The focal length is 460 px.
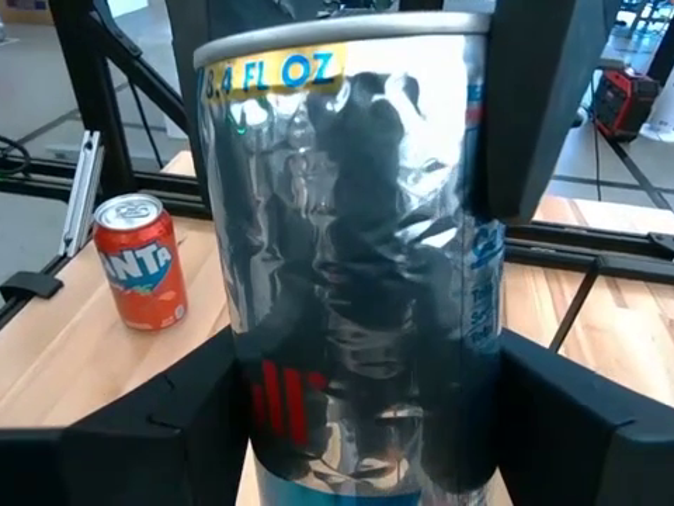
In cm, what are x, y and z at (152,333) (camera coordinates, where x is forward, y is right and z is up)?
(43.6, -18.0, -7.8)

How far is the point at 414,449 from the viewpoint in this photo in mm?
74

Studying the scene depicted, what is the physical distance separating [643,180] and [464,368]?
10.322ft

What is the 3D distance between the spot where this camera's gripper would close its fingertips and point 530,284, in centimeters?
47.2

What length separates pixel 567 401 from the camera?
6.8 centimetres

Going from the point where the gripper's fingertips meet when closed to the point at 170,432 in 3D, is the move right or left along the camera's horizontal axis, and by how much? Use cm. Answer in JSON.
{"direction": "left", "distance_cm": 2.9}

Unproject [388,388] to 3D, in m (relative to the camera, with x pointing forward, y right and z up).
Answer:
(0.071, 0.008, -0.021)

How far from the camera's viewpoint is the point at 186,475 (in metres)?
0.06

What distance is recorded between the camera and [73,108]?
2971 millimetres

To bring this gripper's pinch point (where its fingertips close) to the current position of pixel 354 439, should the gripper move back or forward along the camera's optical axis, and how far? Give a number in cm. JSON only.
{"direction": "back", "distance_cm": 3.6}

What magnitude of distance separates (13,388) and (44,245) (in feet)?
5.79

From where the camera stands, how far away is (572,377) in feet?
0.24

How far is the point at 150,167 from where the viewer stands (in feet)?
2.13

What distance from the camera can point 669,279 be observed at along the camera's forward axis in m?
0.54

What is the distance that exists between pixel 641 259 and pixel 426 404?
597mm

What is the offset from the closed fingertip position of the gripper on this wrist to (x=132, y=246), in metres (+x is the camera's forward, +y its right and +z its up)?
(0.261, -0.177, 0.024)

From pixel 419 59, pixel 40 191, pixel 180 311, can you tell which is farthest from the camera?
pixel 40 191

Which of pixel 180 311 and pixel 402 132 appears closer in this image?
pixel 402 132

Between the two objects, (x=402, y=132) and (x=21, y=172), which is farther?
(x=21, y=172)

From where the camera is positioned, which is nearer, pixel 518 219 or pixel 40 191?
pixel 518 219

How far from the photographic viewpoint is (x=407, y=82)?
0.06m

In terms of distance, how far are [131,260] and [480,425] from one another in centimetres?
35.7

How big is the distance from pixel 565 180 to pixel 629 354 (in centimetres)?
242.2

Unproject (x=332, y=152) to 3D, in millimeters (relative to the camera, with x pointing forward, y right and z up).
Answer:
(63, -1, 14)

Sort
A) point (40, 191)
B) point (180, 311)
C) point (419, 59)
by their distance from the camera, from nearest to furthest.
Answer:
1. point (419, 59)
2. point (180, 311)
3. point (40, 191)

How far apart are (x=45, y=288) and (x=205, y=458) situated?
0.49m

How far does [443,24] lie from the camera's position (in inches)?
2.40
